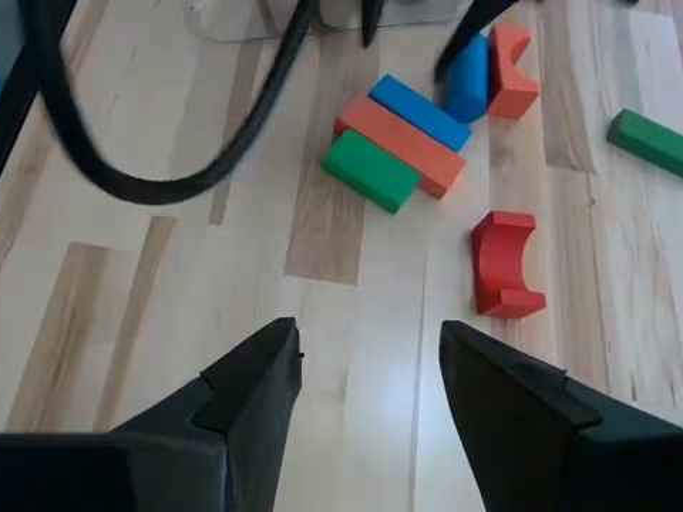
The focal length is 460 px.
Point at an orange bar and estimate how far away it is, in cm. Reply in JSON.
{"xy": [366, 118], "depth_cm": 31.6}
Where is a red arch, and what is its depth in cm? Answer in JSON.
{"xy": [505, 299], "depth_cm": 26.5}
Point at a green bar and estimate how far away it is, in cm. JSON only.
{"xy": [382, 178], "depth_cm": 30.2}
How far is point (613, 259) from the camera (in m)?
0.316
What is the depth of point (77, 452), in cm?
3.6
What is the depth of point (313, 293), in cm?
28.3
